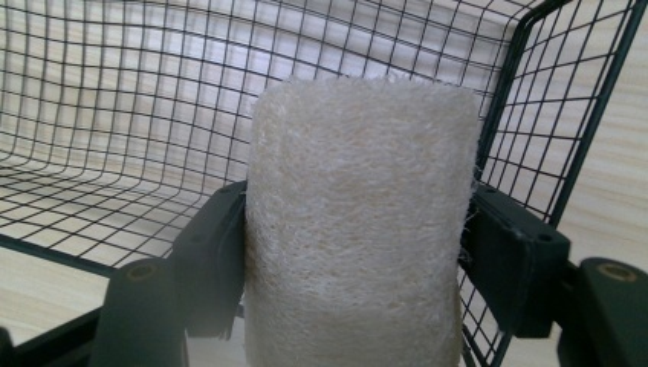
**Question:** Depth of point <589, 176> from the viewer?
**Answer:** 17.5 centimeters

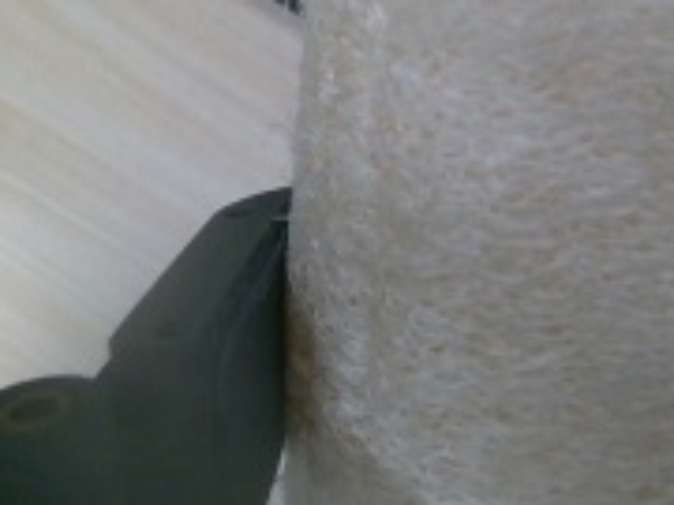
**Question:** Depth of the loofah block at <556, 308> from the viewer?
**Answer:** 6.8 centimeters

